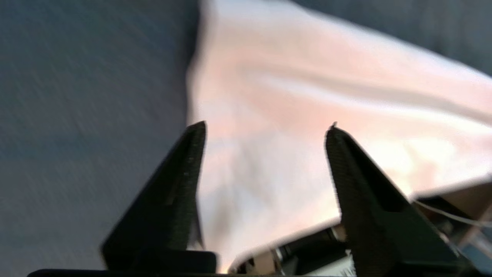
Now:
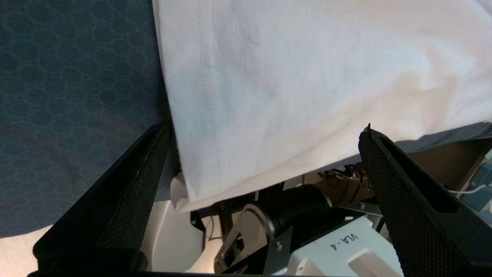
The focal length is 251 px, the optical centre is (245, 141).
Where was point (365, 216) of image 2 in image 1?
hidden
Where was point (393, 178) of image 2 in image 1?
on the gripper
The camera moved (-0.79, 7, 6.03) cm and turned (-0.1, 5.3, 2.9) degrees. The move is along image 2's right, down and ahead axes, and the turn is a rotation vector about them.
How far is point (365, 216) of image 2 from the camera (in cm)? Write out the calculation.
Same point in image 1: hidden, so can't triangulate
Estimated depth ≈ 47.8 cm
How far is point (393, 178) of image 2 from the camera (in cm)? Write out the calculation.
Same point in image 1: it moves with the camera, so can't triangulate
Estimated depth ≈ 9.2 cm
